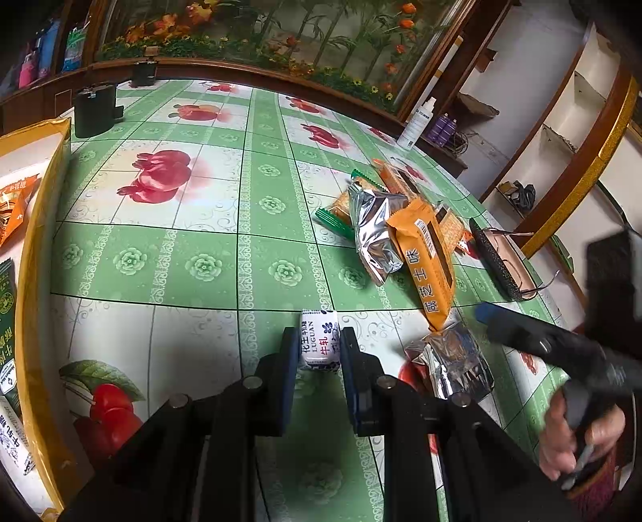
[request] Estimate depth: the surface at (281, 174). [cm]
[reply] 23.8 cm
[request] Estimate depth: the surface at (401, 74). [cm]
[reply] 106.6 cm
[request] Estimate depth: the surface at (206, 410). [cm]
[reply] 6.7 cm
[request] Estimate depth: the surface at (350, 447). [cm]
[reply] 10.4 cm
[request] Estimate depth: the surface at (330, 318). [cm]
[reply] 13.1 cm
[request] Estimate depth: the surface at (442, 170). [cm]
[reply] 53.5 cm
